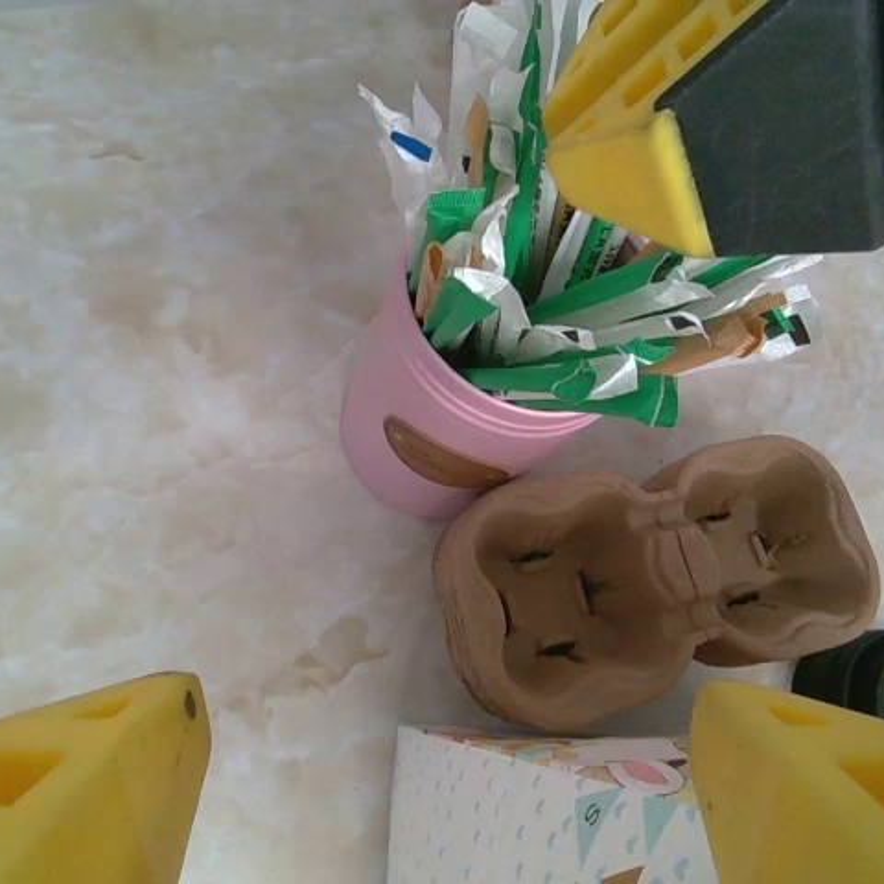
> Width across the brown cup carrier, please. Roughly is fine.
Around 3 in across.
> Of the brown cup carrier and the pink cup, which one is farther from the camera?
The brown cup carrier lies farther out.
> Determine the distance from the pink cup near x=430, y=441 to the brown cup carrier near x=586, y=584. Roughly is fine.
The distance is about 5 in.
